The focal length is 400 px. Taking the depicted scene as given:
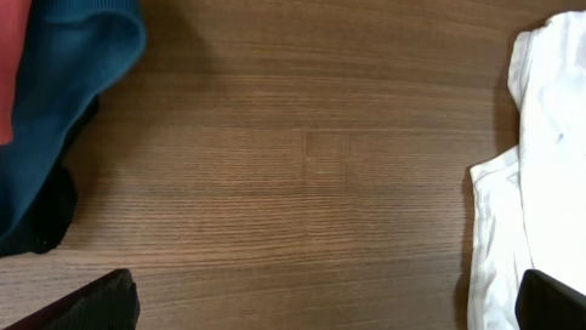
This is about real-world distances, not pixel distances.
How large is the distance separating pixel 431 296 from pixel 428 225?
0.190 ft

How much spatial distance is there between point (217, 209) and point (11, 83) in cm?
14.7

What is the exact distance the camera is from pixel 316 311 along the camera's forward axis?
0.30 metres

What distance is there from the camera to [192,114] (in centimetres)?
29.5

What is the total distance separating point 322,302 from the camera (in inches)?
11.70

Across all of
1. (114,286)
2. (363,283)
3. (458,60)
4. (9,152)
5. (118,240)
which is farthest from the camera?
(458,60)

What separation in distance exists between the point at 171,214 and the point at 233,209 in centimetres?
4.2

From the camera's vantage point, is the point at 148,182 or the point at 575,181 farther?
the point at 575,181

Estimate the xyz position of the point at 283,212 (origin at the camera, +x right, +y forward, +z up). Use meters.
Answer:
(-0.007, 0.300, -0.036)

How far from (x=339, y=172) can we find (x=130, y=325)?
0.756 feet

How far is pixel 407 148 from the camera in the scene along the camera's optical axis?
1.086ft

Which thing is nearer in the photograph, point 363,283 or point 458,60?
point 363,283

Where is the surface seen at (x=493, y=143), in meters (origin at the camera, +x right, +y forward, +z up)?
(0.188, 0.352, 0.020)

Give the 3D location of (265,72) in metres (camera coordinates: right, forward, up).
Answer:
(-0.021, 0.312, 0.073)

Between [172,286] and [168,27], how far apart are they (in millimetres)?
187

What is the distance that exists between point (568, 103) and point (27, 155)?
454 mm

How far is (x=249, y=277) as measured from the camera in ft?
0.95

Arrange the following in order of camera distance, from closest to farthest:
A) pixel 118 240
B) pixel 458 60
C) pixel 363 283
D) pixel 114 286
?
pixel 114 286, pixel 118 240, pixel 363 283, pixel 458 60

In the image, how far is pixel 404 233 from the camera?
12.58 inches

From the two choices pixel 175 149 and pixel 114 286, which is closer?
pixel 114 286

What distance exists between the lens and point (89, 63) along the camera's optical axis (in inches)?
8.20

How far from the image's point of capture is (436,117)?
34.1cm

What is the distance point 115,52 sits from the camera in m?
0.21
